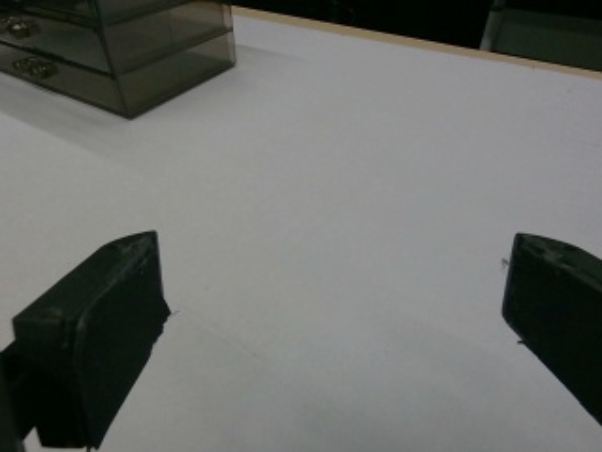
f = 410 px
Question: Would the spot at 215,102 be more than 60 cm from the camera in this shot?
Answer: No

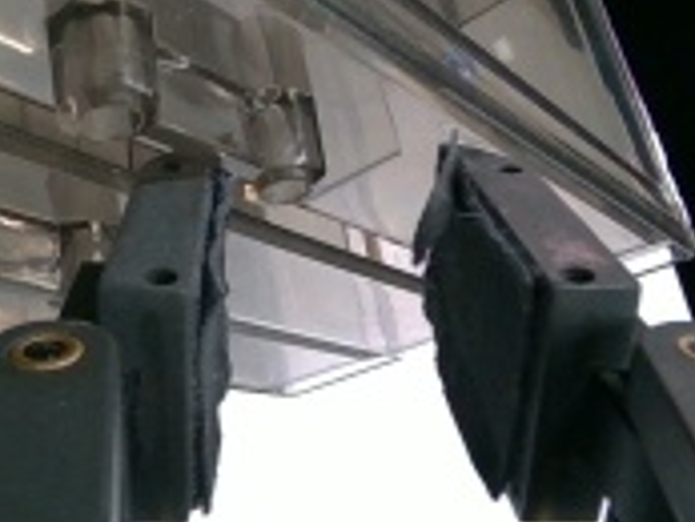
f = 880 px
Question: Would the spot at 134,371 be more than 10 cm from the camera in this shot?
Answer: No

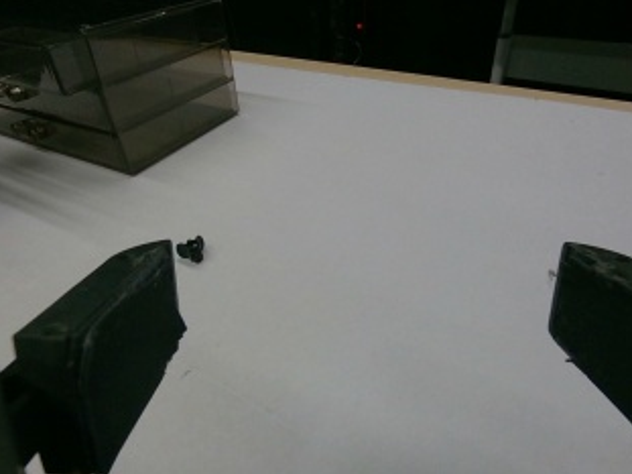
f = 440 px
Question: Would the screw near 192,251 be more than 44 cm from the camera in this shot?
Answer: No

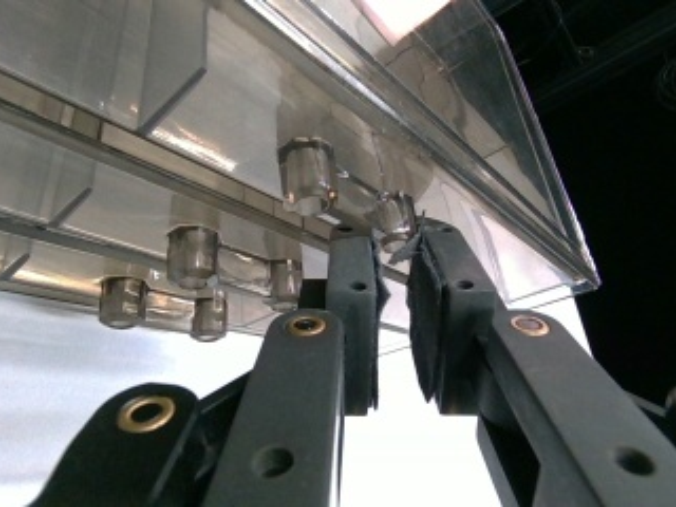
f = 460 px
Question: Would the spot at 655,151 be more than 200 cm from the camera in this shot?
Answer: No

